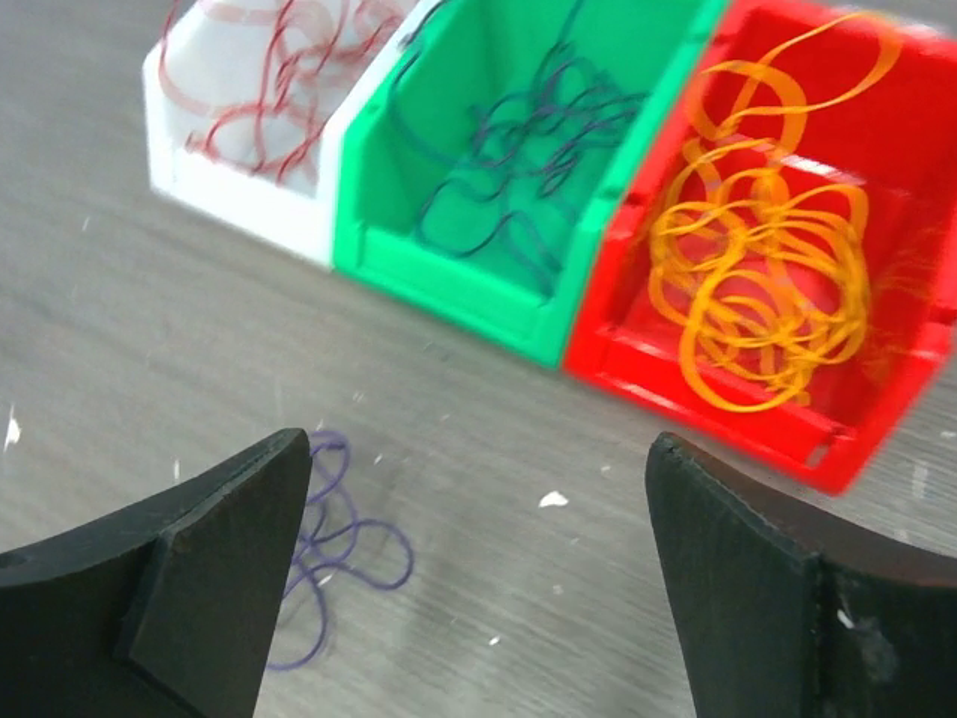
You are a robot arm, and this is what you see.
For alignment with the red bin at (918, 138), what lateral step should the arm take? Right: 19.6 centimeters
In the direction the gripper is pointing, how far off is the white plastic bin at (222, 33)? 26.2 centimeters
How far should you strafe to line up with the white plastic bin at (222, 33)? Left: 13.2 centimeters
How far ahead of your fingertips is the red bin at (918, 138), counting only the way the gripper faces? 17.8 centimeters
